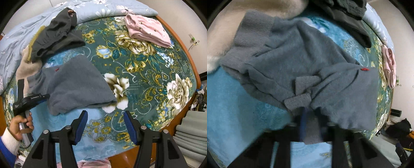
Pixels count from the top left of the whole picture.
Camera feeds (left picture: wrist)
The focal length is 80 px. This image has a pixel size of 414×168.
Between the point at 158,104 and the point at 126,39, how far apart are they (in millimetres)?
369

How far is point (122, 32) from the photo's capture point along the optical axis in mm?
370

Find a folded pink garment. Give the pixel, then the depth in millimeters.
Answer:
(147,31), 292 millimeters

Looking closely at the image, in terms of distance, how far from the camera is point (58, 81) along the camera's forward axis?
1.034ft

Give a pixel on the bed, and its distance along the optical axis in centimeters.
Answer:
(142, 72), 33.0 centimeters

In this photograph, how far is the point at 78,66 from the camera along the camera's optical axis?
0.986ft

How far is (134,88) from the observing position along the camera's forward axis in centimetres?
32.4

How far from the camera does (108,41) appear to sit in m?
0.365

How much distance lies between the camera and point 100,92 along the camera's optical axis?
30.5 cm

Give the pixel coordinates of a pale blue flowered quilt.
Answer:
(101,11)

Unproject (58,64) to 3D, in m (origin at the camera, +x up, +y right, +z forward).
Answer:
(0.129, -0.242, 0.352)

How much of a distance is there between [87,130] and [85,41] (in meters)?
0.444

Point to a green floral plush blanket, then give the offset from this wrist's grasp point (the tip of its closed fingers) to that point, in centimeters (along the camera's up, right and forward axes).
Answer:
(148, 80), offset (7.7, 19.9, 19.5)

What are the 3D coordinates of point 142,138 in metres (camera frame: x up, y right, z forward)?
(-0.048, 0.038, 0.061)

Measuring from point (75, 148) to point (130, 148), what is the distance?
269 millimetres

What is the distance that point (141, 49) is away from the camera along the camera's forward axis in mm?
346

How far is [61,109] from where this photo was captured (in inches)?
12.14

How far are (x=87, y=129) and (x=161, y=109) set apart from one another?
0.359 meters
